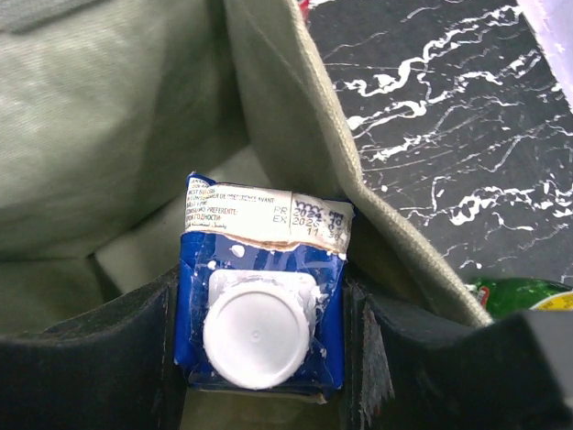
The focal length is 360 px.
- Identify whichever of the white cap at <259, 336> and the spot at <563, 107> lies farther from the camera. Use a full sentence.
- Comparing the white cap at <259, 336> with the spot at <563, 107>, the object at greater depth is the spot at <563, 107>.
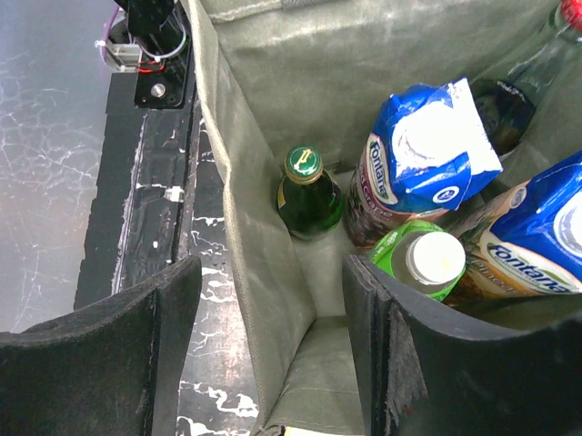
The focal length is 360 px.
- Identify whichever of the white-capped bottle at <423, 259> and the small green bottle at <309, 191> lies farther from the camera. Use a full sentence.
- Comparing the white-capped bottle at <423, 259> with the small green bottle at <309, 191>, the object at greater depth is the small green bottle.
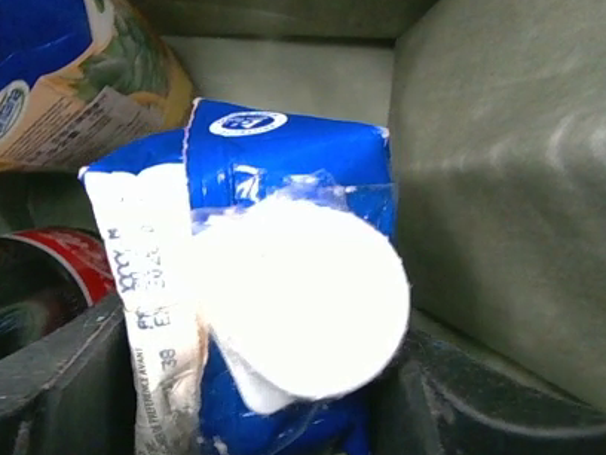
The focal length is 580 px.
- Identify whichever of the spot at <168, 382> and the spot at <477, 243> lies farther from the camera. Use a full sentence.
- Comparing the spot at <168, 382> with the spot at <477, 243>, the object at greater depth is the spot at <477, 243>.
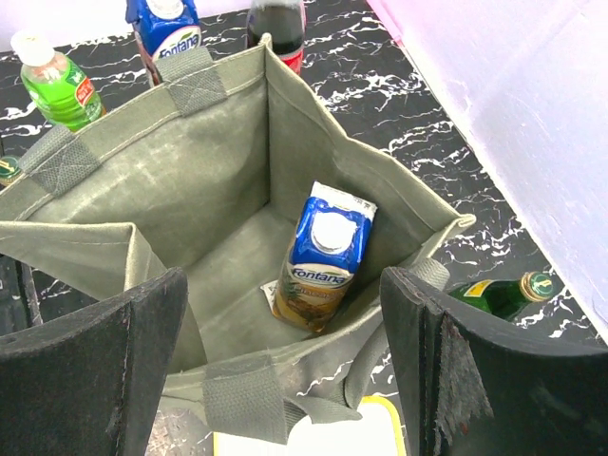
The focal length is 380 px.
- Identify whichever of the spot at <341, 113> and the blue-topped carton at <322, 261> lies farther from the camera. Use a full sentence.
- Comparing the spot at <341, 113> with the blue-topped carton at <322, 261>, the object at greater depth is the spot at <341, 113>.
